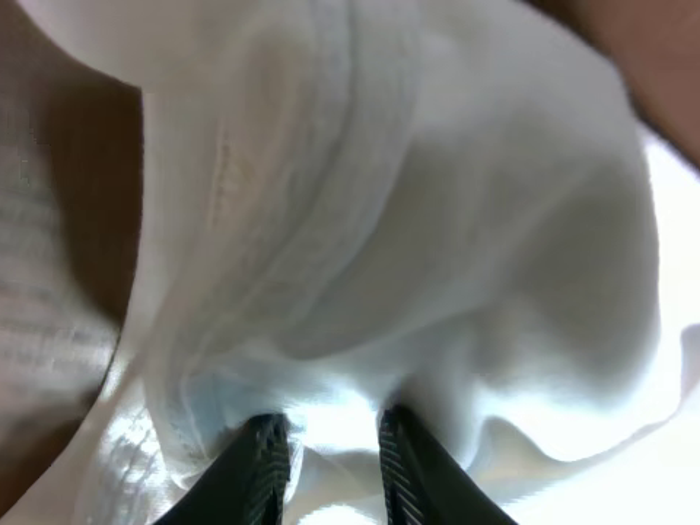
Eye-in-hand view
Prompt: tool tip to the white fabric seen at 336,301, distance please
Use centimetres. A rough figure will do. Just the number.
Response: 3

